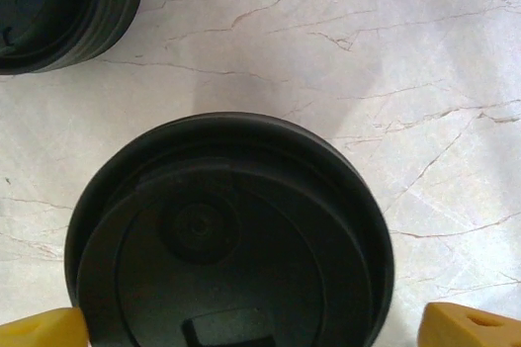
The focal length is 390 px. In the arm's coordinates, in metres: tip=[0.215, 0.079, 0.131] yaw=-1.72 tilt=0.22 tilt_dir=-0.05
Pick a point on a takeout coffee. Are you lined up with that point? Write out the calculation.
Takeout coffee: pixel (230, 270)
Where the gripper would land: (251, 327)
Error right in the image ≈ -0.004 m
Error up in the image ≈ 0.020 m
Image right, in the arm's axes = (cos(yaw), sin(yaw)) = (cos(-1.72), sin(-1.72)) = (-0.149, -0.989)
Image up, in the arm's axes = (-sin(yaw), cos(yaw)) = (0.989, -0.149)
Move = error right · image right + error up · image up = -0.004 · (-0.149, -0.989) + 0.020 · (0.989, -0.149) = (0.020, 0.001) m
New position = tip + move = (0.215, 0.079) + (0.020, 0.001) = (0.235, 0.080) m
Length of the move = √(0.020² + 0.001²) = 0.02002 m
Lined up (within 0.02 m)? 0.02002 ≥ 0.02, so no
